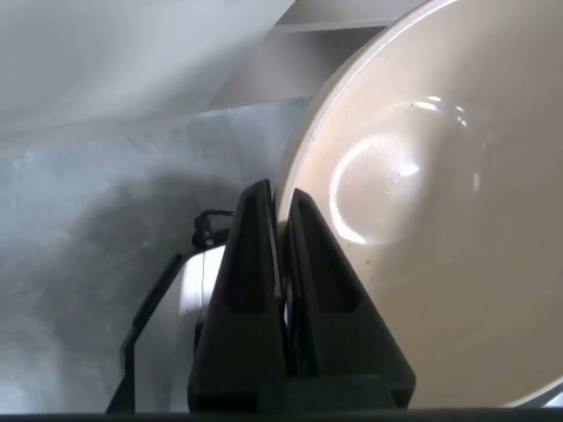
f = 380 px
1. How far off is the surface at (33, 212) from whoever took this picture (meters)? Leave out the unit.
0.608
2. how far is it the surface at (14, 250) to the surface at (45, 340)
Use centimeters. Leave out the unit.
16.7
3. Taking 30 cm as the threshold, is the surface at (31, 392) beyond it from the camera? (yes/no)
yes
